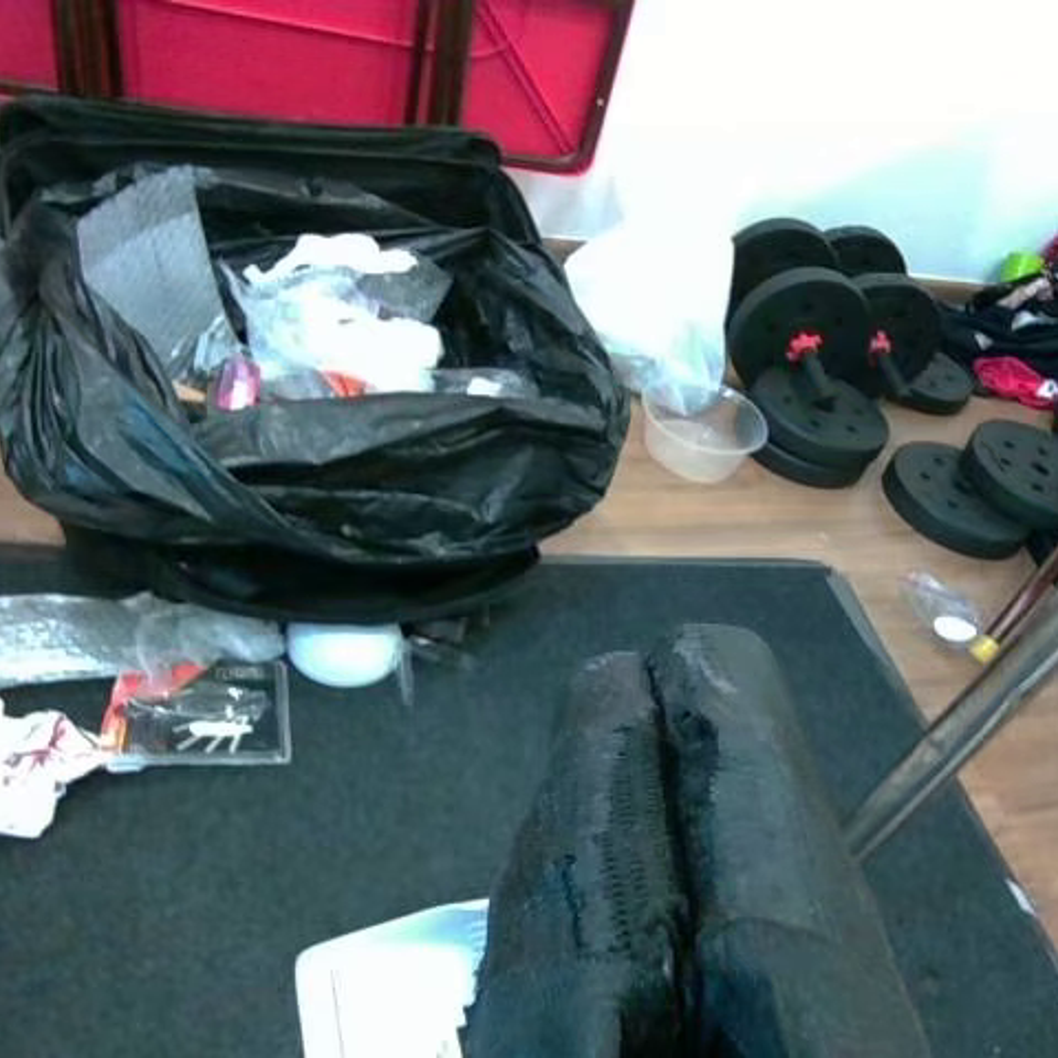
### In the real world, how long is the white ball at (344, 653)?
88 millimeters

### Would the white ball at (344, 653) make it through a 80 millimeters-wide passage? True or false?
true

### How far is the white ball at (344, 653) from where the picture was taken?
712 millimeters

